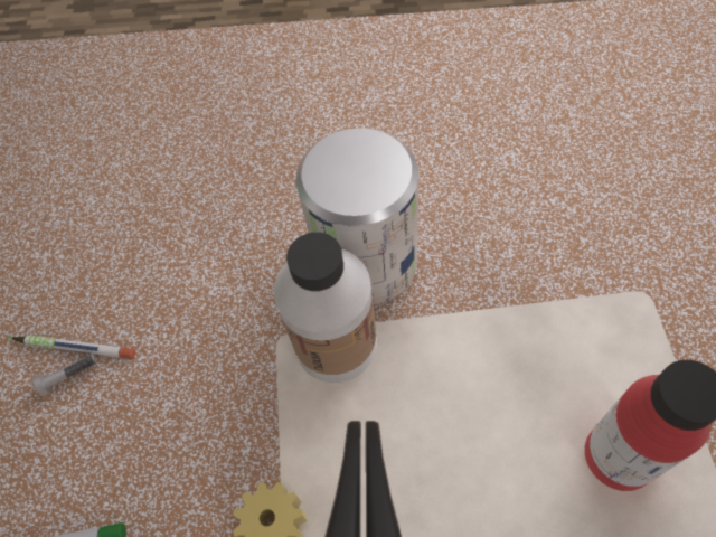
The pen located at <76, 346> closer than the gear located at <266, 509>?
no
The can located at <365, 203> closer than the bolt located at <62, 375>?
yes
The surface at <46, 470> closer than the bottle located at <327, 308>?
no
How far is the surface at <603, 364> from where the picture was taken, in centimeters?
42.4 centimeters
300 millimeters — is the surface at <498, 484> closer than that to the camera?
no
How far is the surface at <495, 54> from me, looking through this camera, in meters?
0.578 meters
